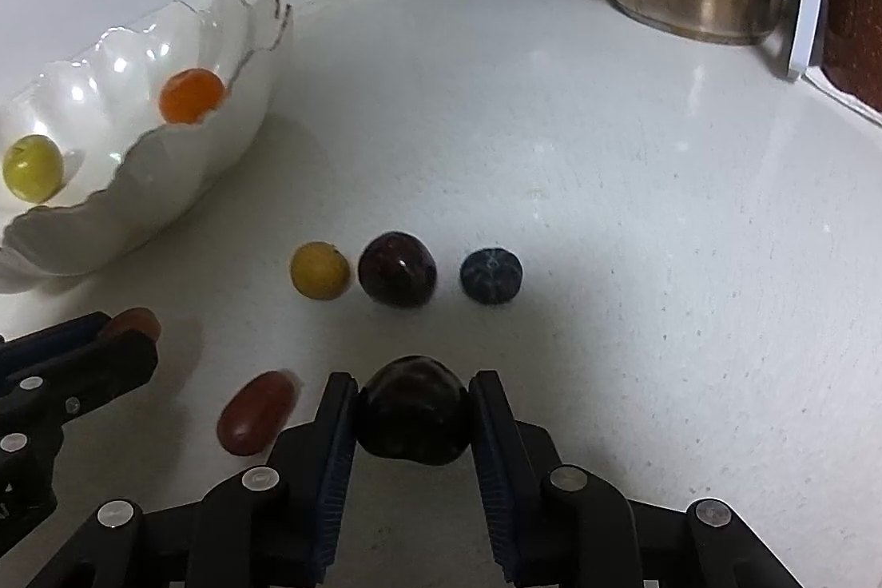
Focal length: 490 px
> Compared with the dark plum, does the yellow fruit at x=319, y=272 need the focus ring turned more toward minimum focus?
no
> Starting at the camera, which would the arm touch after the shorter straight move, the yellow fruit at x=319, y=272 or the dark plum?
the dark plum
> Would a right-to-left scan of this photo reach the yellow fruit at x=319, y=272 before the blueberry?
no
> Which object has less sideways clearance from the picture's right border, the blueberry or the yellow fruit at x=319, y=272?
the blueberry
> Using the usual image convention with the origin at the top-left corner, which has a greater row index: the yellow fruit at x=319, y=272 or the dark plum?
the dark plum
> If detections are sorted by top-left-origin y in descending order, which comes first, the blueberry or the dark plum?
the dark plum
